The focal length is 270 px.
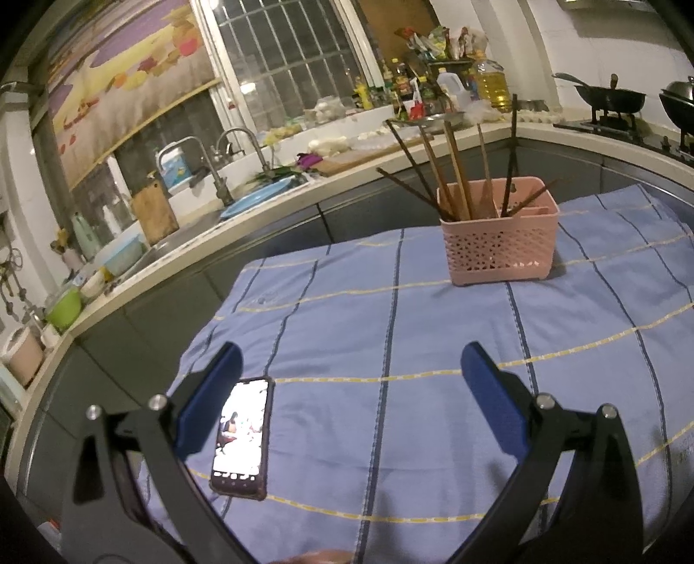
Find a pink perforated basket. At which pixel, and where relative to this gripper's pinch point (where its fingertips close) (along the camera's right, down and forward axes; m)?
(501, 237), offset (0.189, -0.083, 0.168)

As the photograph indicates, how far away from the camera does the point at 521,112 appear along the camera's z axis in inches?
31.76

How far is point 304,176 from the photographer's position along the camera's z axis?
838mm

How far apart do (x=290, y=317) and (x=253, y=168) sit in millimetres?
899

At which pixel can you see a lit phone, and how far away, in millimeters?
(241, 438), 258 millimeters

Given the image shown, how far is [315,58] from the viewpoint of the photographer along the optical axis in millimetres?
1095

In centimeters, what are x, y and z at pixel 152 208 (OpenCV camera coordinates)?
(-92.2, -30.8, 96.4)

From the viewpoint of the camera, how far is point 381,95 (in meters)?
1.091

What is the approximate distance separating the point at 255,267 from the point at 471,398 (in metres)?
0.534

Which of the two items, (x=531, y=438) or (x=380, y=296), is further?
(x=380, y=296)

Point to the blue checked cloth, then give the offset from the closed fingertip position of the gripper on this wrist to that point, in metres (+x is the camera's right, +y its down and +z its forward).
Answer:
[391,330], offset (0.051, 0.036, 0.208)

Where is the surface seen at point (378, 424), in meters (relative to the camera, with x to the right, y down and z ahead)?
(0.027, 0.150, 0.241)

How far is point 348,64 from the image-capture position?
114.7 cm

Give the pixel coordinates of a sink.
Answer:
(256,195)

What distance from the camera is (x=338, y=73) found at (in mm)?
1163

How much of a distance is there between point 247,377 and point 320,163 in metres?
0.780

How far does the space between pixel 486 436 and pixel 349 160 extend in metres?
0.769

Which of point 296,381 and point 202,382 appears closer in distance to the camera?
point 202,382

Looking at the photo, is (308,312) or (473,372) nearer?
(473,372)

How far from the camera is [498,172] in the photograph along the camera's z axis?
810 mm

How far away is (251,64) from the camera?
39.42 inches
